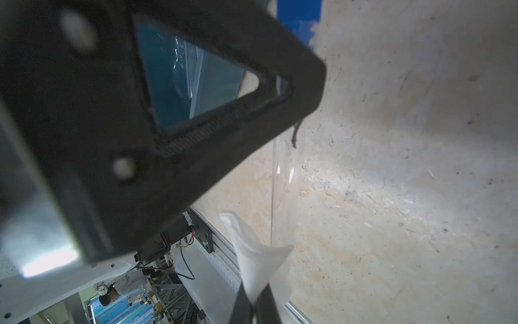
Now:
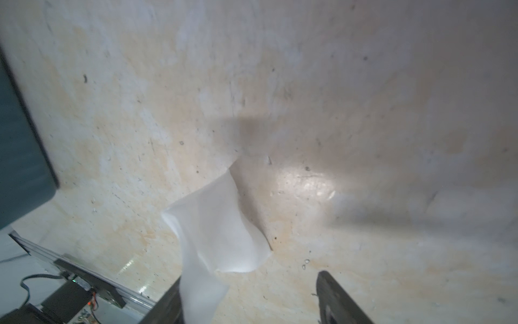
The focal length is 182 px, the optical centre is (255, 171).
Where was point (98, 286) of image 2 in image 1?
[199, 225]
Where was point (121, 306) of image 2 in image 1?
[210, 251]
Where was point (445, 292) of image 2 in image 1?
out of view
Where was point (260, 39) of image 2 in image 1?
out of view
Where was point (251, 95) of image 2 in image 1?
out of view
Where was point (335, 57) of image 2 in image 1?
out of view
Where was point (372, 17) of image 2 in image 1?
out of view
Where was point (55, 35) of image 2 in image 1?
out of view
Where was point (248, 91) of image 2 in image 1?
out of view
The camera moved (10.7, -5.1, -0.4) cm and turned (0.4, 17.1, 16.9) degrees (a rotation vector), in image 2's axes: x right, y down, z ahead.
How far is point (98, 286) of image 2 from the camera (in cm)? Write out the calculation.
Same point in image 1: (199, 225)
Lens distortion: small, but non-square pixels can throw off triangulation
Depth by eye: about 37.1 cm
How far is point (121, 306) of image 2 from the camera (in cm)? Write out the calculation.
Same point in image 1: (210, 251)
Lens distortion: small, but non-square pixels can throw off triangulation
Depth by eye: about 38.0 cm
